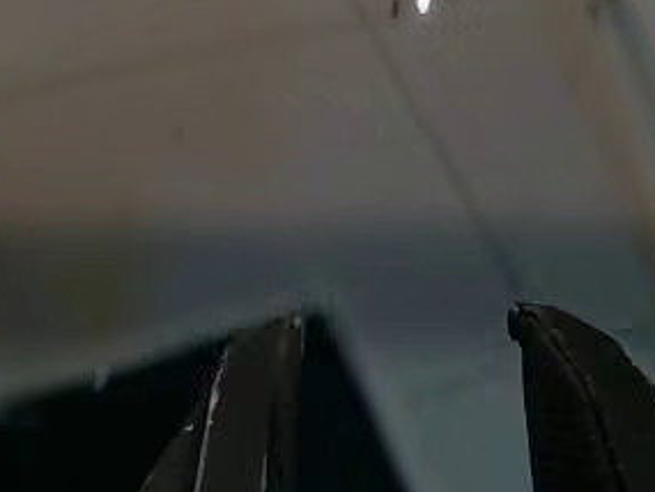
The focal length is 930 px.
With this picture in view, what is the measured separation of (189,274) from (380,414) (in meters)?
0.236

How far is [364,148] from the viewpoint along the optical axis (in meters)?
1.019

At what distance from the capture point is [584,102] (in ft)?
3.454

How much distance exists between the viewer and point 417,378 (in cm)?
85.9

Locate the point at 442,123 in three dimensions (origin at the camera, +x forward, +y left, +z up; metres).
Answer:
(1.038, -0.129, 0.138)

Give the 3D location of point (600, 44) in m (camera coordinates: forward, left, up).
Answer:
(1.108, -0.330, 0.242)

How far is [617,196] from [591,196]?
26 millimetres

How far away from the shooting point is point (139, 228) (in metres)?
0.958

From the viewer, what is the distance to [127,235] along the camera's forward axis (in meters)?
0.955

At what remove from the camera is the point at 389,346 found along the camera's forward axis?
2.878 ft

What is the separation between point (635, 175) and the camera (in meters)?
0.987

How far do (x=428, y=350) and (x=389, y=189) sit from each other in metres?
0.193

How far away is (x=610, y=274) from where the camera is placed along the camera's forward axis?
3.007ft

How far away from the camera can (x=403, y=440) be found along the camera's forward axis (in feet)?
2.706

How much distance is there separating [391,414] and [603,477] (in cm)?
76.9

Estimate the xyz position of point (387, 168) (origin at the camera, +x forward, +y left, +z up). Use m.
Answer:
(1.001, -0.065, 0.083)
